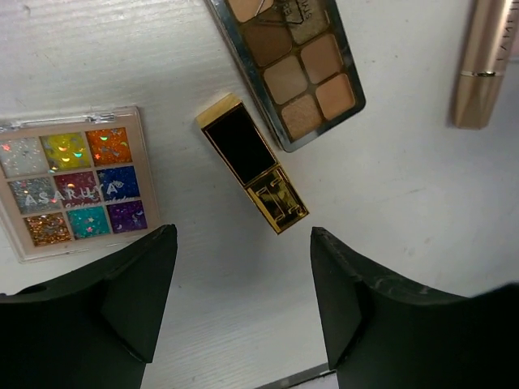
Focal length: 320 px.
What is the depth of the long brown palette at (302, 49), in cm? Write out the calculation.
True size ≈ 5.4 cm
Opposite edges: (244, 78), (343, 30)
Size in the image = sqrt((343 - 244)^2 + (78 - 30)^2) = 110 px
Depth = focal length * true size / size in the image = 320 * 5.4 / 110 = 15.7 cm
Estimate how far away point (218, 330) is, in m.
0.230
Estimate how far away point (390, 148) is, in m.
0.200
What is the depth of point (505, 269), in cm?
29.9
